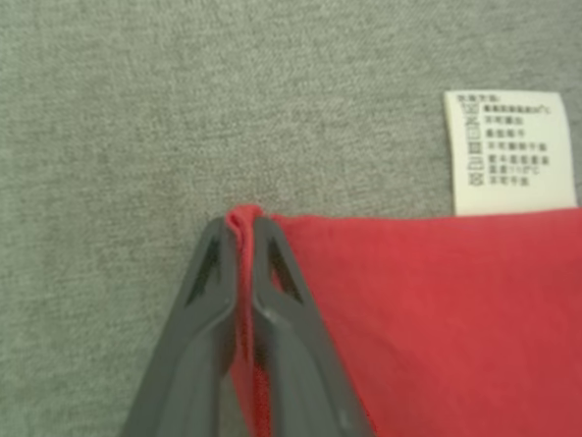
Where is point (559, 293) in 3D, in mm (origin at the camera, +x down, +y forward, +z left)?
(15, 103, -54)

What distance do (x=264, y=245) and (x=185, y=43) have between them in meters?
0.050

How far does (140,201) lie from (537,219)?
8.3cm

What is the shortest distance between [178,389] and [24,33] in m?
0.085

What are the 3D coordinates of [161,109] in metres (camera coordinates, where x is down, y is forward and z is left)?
(-0.023, 0.098, 0.027)

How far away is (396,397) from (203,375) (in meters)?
0.042

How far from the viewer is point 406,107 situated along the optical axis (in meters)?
0.108

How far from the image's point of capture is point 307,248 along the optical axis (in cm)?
9.6

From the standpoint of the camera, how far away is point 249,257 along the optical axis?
3.49 inches

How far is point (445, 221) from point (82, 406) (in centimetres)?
7.9

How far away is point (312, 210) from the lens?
0.320ft

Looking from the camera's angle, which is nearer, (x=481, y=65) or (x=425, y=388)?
(x=425, y=388)

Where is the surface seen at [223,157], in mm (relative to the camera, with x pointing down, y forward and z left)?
(-13, 97, 14)

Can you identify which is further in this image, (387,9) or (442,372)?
(387,9)

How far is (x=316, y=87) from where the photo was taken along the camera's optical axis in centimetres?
10.5

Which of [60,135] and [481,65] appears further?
[481,65]

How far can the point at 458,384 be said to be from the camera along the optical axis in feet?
0.309

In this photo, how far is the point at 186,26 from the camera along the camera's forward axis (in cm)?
10.5

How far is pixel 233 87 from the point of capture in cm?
10.2

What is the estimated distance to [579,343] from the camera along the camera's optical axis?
0.101 m
